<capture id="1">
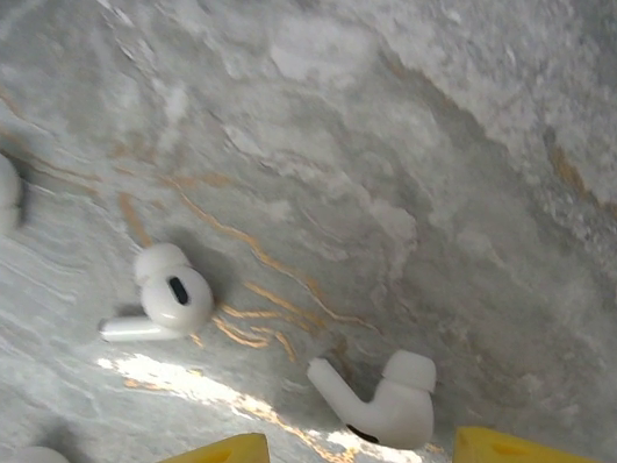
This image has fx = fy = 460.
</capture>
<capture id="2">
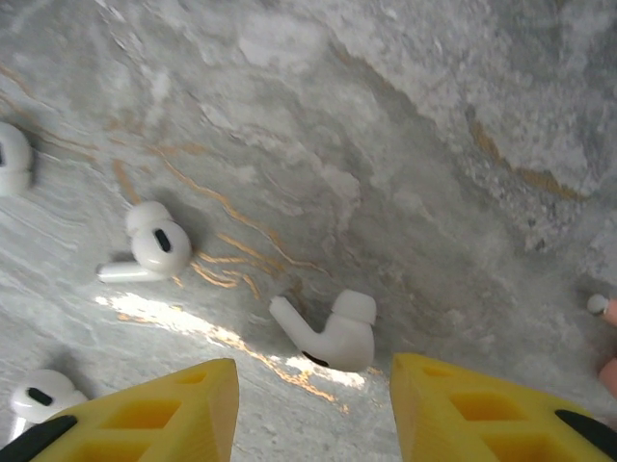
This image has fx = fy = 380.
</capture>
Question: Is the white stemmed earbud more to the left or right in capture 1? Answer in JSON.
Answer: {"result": "left"}

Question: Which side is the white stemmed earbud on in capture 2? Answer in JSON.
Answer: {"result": "left"}

